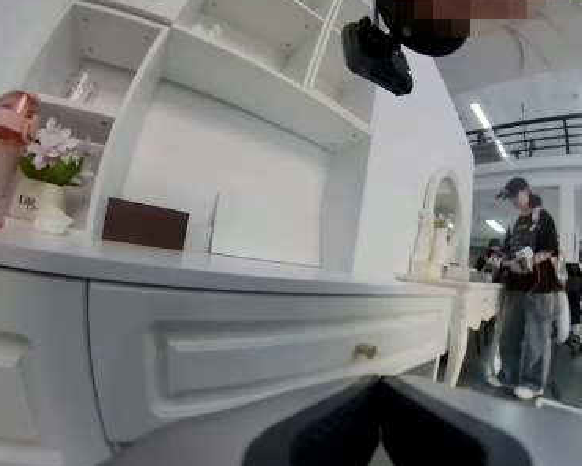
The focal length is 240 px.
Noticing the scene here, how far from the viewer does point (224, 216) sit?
804 mm

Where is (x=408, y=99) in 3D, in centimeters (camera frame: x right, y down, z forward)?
(68.3, -88.0, 129.9)

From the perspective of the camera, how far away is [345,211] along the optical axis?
862mm

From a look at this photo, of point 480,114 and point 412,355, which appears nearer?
point 412,355

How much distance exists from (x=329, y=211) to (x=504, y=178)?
3.771 metres

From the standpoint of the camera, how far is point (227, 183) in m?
0.824

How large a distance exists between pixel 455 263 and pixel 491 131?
3.579 meters

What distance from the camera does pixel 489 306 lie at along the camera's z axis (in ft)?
3.316

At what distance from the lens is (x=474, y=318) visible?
0.906 m

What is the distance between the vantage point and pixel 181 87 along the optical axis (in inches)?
29.44

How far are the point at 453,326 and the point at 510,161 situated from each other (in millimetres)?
3641

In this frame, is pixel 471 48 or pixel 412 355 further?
pixel 471 48

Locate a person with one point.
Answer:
[526, 279]

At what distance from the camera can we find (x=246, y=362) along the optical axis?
23.1 cm

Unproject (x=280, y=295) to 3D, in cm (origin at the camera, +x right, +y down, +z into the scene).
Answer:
(-1.2, 6.5, 25.2)

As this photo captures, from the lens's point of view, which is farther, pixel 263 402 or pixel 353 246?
pixel 353 246

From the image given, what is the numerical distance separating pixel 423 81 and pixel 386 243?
1278 millimetres

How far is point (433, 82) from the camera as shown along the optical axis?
1477mm
